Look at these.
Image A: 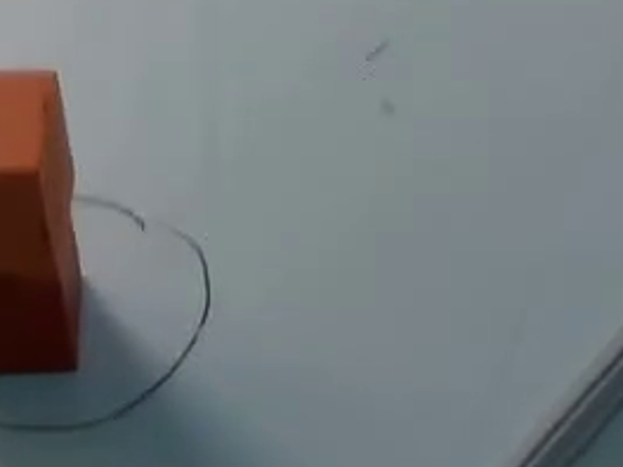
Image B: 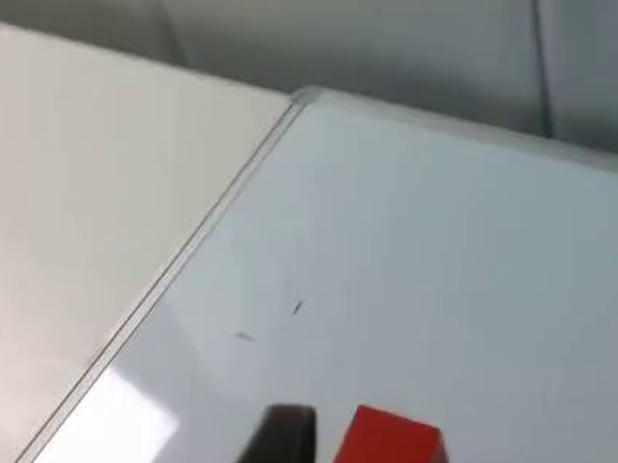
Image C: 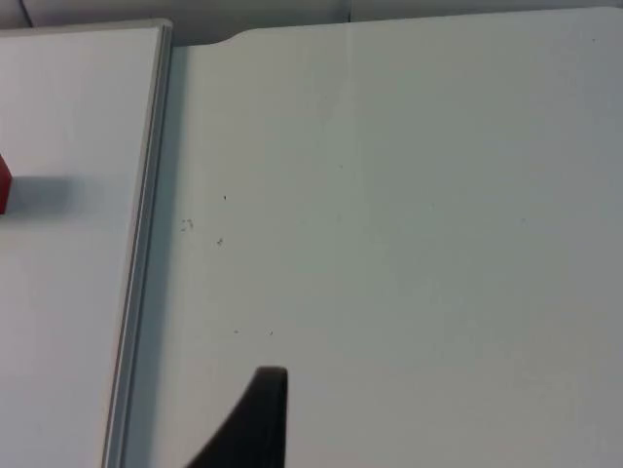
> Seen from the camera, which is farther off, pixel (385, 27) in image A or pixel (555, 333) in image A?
Pixel (385, 27) in image A.
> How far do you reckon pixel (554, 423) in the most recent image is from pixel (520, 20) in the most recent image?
Around 0.491 meters.
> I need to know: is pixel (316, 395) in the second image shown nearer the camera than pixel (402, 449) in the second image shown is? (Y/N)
N.
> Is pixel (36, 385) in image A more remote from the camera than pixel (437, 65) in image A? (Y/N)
N.
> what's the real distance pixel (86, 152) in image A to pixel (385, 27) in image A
Around 0.152 meters.
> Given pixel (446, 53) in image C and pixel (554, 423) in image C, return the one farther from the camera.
Pixel (446, 53) in image C.
